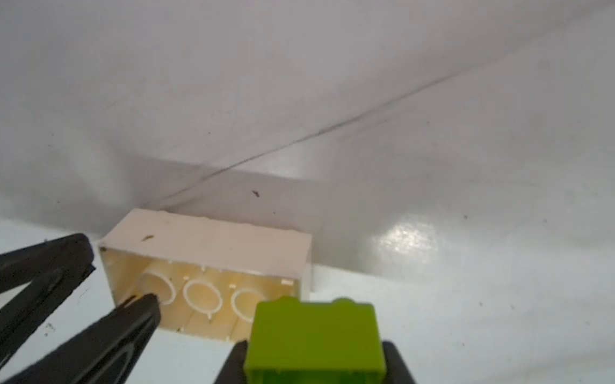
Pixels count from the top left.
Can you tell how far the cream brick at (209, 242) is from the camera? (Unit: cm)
The distance between the lens and the cream brick at (209, 242) is 11.8 centimeters.
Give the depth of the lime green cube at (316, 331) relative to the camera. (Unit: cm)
The scene depth at the lime green cube at (316, 331) is 9.0 centimeters.
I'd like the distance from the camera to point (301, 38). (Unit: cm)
Along the camera's viewing axis, point (301, 38) is 9.8 centimeters out.
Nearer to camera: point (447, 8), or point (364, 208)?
Between point (447, 8) and point (364, 208), the one more in the foreground is point (447, 8).
